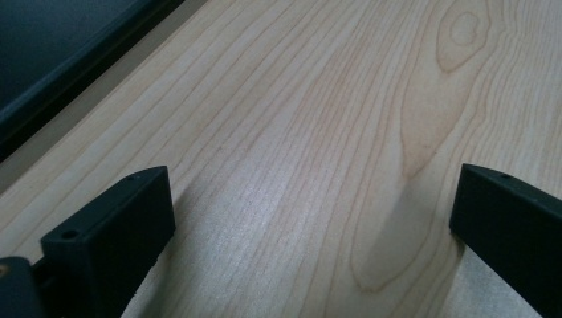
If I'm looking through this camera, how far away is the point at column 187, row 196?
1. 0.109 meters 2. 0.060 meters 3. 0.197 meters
1
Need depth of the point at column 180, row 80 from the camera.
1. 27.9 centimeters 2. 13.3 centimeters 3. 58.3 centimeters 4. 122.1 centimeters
2
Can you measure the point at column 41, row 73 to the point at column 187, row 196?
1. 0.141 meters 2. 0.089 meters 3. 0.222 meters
2
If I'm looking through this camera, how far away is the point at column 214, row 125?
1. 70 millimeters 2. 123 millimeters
2
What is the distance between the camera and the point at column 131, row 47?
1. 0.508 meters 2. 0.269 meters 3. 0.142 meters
3
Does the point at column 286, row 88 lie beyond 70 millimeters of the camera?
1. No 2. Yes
2
